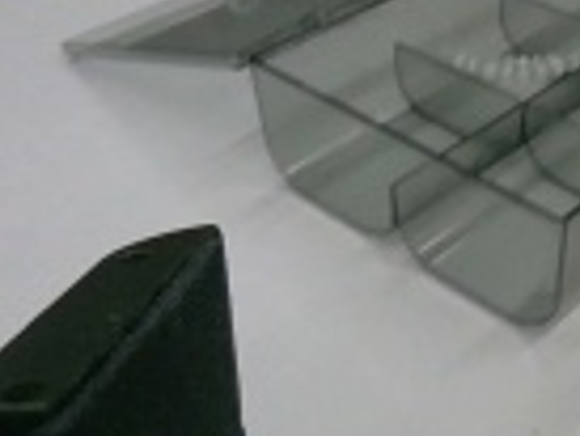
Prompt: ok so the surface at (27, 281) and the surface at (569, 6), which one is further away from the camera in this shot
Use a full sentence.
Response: Of the surface at (27, 281) and the surface at (569, 6), the one with the larger depth is the surface at (569, 6).

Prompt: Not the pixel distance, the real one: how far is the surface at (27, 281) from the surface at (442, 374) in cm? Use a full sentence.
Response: The surface at (27, 281) and the surface at (442, 374) sit about 13.2 centimeters from each other.

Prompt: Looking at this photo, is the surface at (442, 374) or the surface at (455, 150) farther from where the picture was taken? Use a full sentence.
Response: Of the pair the surface at (442, 374) and the surface at (455, 150), the one farther out is the surface at (455, 150).

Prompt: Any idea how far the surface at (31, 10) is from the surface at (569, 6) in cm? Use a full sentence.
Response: In the real scene, the surface at (31, 10) and the surface at (569, 6) are separated by 23.4 centimeters, point to point.

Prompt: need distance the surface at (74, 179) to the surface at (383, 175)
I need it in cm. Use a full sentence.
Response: Between the surface at (74, 179) and the surface at (383, 175), the distance is 11.9 centimeters.

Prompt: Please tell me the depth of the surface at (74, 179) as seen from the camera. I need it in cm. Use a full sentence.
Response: Relative to the camera, the surface at (74, 179) sits at a depth of 34.1 centimeters.

